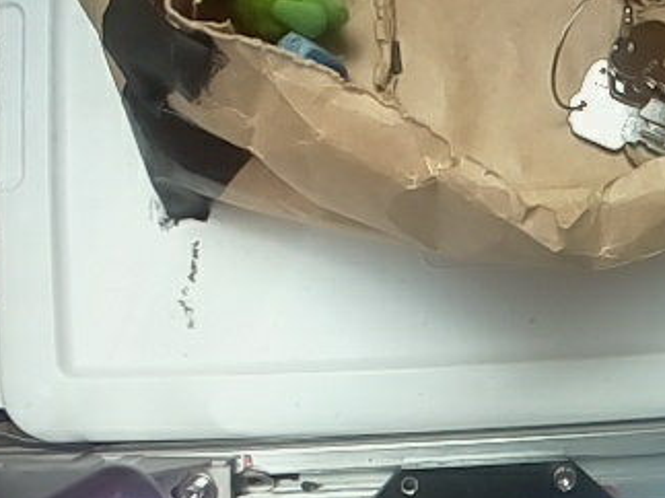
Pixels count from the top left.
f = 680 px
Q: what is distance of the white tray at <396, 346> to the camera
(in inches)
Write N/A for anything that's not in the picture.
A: 10.7
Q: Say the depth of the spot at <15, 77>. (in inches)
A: 11.9
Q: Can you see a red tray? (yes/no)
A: no
